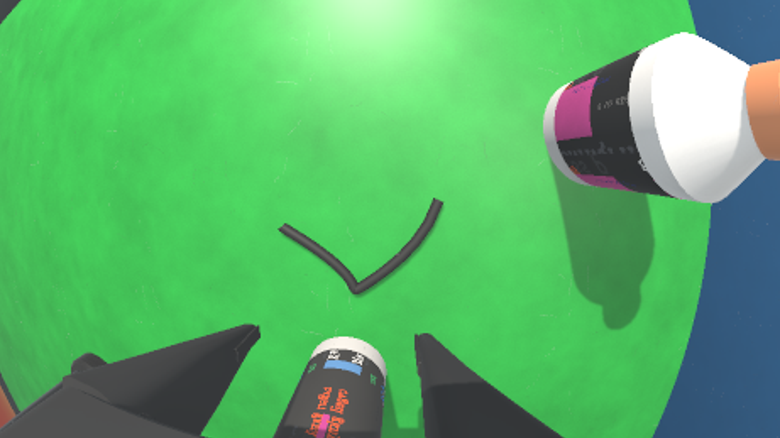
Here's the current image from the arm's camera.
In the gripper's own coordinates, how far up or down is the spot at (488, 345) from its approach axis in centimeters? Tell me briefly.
4.1 cm down relative to the gripper axis.
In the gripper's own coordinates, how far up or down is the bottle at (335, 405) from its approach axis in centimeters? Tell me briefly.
3.8 cm down relative to the gripper axis.
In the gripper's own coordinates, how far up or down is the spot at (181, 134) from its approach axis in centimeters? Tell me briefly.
9.5 cm up relative to the gripper axis.
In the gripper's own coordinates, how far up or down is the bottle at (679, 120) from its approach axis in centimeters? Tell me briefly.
8.1 cm up relative to the gripper axis.
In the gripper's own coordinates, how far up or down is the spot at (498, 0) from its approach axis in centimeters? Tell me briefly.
17.1 cm up relative to the gripper axis.
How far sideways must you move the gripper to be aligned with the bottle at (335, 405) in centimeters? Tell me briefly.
For the bottle at (335, 405): 0.3 cm to the left.
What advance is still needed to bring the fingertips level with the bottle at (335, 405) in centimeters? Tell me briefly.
Approximately 0.5 cm.
